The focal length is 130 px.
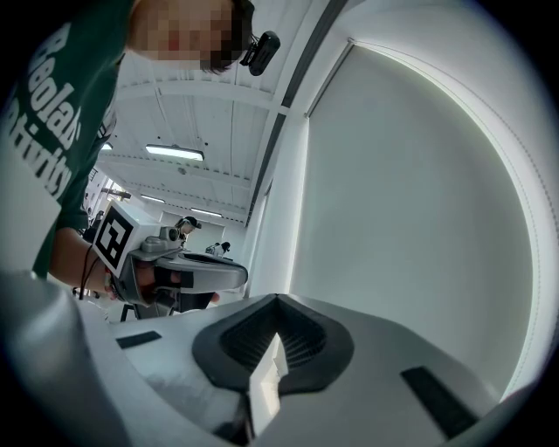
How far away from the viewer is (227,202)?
4242 mm

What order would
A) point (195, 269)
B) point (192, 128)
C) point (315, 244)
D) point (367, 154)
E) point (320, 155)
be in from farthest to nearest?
point (192, 128)
point (320, 155)
point (315, 244)
point (367, 154)
point (195, 269)

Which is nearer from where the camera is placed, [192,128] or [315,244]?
[315,244]

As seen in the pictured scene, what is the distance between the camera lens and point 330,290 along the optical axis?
38.1 centimetres

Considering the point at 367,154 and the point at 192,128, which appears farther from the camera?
the point at 192,128

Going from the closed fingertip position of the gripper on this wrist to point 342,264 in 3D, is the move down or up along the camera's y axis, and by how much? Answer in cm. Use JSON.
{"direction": "down", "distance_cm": 5.4}

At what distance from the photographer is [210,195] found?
3.865m

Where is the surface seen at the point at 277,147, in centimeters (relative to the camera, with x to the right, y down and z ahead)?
(-4.6, -104.7, 157.0)

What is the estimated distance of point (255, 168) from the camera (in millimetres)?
2142

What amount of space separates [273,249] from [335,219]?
1.178 ft

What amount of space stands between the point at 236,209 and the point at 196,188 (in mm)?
1499

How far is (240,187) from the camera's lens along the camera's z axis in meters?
2.886

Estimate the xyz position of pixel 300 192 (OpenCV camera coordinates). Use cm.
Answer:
(11.6, -21.4, 78.8)

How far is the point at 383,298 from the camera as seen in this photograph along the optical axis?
21.6cm

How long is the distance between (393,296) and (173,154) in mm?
2796

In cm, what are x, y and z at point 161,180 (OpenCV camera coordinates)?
(-372.1, -147.6, 317.9)

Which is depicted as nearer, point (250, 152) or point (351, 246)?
point (351, 246)

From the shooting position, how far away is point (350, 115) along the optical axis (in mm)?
428

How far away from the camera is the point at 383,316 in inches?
7.89

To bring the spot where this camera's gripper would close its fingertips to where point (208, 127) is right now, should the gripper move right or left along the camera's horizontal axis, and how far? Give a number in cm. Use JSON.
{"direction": "left", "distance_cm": 108.9}

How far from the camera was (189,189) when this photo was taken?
143.10 inches

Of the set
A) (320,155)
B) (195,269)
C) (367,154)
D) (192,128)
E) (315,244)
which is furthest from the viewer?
(192,128)

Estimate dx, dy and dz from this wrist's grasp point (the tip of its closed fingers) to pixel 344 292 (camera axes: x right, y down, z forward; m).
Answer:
(0.183, 0.128, 0.220)

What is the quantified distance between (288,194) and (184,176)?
3.556m

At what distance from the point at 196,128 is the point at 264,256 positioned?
2.281 meters

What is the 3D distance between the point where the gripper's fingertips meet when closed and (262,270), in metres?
0.568

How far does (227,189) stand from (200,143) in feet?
5.105
